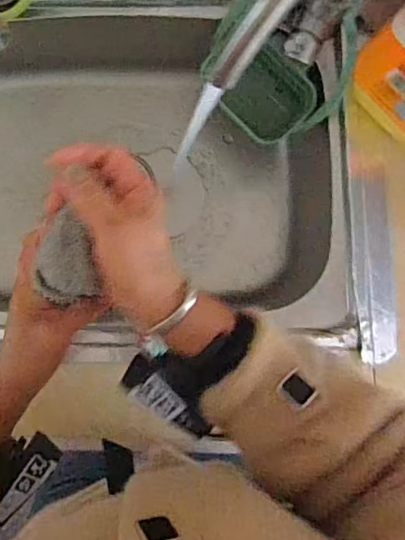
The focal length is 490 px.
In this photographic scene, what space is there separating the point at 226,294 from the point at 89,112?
0.360m

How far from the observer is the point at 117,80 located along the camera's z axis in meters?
0.741

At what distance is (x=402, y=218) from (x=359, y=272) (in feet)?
0.265

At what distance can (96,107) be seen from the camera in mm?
745

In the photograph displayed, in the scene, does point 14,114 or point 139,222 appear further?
point 14,114

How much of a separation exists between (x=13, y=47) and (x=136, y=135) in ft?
0.772

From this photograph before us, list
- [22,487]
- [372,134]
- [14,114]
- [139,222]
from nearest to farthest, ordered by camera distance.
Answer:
[139,222], [22,487], [372,134], [14,114]

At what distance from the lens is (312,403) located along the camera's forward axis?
13.29 inches

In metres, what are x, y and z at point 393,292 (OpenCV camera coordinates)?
(0.210, 0.016, 0.606)

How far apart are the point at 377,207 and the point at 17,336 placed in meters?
0.440

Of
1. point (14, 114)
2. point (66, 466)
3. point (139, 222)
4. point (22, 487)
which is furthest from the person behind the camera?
point (14, 114)

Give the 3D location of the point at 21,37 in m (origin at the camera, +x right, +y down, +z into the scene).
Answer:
(-0.278, -0.360, 0.668)

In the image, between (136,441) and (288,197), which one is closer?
(136,441)

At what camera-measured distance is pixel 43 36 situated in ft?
2.230

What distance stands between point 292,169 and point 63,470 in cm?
50.5

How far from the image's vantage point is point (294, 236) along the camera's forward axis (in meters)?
0.732

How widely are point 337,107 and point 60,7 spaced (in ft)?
1.235

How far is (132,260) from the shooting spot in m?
0.318

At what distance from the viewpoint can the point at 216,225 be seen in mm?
776

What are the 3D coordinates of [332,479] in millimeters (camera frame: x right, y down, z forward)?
(76, 126, 344)

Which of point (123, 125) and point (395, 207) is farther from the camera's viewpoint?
point (123, 125)

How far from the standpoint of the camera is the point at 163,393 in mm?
353

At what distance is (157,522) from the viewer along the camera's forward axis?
11.14 inches
